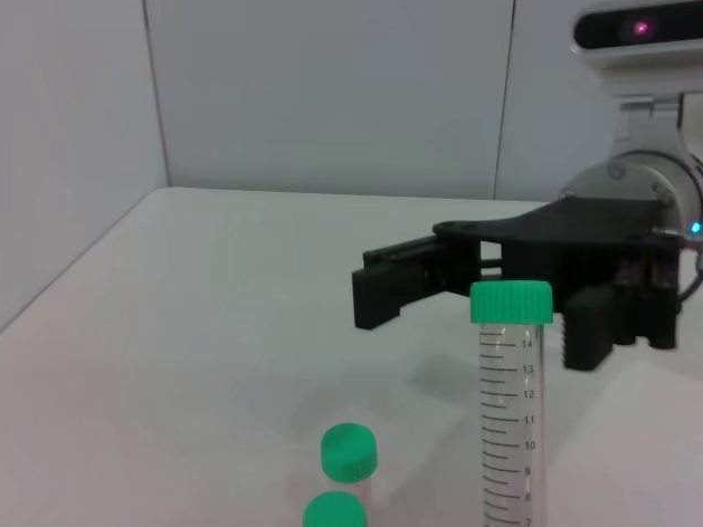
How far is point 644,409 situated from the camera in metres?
0.44

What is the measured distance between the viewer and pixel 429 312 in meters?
0.54

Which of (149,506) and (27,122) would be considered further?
(27,122)

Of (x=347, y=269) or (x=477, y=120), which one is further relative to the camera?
(x=477, y=120)

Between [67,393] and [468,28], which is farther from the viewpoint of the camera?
[468,28]

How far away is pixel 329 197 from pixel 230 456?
1.285 feet

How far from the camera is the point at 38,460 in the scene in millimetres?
392

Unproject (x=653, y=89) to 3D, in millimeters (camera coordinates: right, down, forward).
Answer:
(157, -90, 359)

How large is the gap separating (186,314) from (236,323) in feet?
0.14

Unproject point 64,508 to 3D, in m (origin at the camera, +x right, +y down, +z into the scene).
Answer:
(-0.152, 0.130, 0.362)

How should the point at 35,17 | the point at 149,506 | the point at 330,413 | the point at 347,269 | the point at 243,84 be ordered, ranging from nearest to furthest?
the point at 149,506 < the point at 330,413 < the point at 35,17 < the point at 347,269 < the point at 243,84

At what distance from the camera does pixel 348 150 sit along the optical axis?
738 mm

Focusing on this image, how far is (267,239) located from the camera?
647 mm

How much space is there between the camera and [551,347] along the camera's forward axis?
1.636 ft

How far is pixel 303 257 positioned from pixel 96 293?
0.18 metres

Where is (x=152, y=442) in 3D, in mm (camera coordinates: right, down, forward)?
(-118, 107, 406)

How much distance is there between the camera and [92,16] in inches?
22.99

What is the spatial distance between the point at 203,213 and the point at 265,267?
0.439ft

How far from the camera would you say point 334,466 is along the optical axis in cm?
23.6

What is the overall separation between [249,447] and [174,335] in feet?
0.44

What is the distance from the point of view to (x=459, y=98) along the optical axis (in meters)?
0.70

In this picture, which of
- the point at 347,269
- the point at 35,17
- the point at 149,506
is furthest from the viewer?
the point at 347,269

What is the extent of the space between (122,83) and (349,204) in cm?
25.1
